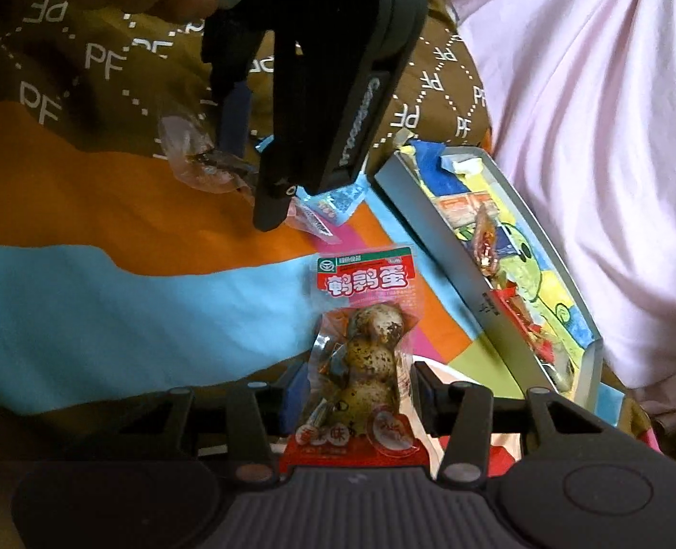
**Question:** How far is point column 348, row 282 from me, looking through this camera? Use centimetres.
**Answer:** I'd say 18.9 cm.

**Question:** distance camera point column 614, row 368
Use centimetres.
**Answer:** Somewhere near 42.5 cm.

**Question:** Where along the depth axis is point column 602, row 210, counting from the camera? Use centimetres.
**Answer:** 44.4 cm.

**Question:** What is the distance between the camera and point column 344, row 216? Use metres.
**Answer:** The camera is 0.270 m from point column 344, row 216.

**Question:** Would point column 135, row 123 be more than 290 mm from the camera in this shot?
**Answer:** no

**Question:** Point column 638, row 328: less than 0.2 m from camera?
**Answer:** no

